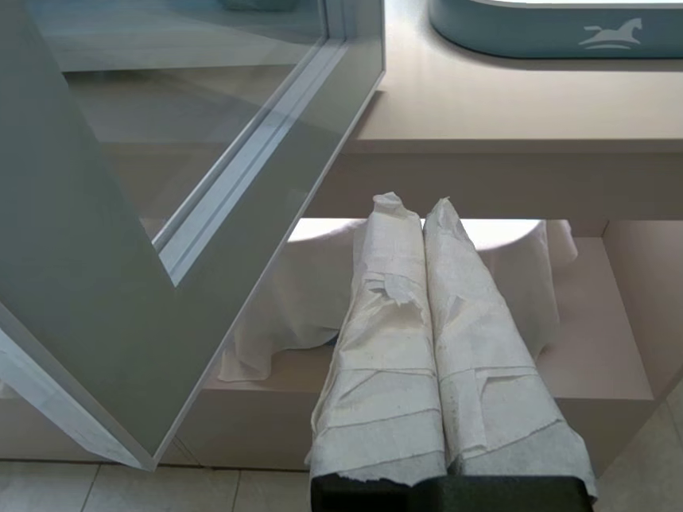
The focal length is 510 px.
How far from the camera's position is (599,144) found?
421 millimetres

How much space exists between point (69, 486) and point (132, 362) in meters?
1.184

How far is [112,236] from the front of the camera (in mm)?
200

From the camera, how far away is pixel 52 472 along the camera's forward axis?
119.8 centimetres

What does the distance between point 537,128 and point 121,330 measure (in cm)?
36.5

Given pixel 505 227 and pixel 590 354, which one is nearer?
pixel 505 227

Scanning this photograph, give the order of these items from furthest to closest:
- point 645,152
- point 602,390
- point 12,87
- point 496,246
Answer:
1. point 602,390
2. point 496,246
3. point 645,152
4. point 12,87

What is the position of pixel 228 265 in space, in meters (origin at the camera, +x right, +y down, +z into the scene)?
(-0.059, 0.005, 0.279)

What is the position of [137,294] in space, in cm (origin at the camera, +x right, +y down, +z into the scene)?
(-8.3, 1.6, 21.6)

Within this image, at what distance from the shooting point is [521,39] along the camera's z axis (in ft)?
1.622

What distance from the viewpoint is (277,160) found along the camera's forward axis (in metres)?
0.317

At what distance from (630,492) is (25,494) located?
131.8cm

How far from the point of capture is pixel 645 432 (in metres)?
1.121

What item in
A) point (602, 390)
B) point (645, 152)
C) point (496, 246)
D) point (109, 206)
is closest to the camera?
point (109, 206)

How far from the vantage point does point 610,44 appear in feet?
1.589

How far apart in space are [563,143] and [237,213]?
29.0 centimetres

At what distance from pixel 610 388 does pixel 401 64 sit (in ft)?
1.990

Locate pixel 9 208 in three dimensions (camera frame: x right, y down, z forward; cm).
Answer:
(-9.8, -1.4, 15.9)

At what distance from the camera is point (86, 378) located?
0.197 metres

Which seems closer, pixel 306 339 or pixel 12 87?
pixel 12 87

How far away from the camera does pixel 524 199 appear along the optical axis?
0.479 metres

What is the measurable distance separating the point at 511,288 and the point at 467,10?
38.0cm

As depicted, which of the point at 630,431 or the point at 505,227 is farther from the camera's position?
the point at 630,431
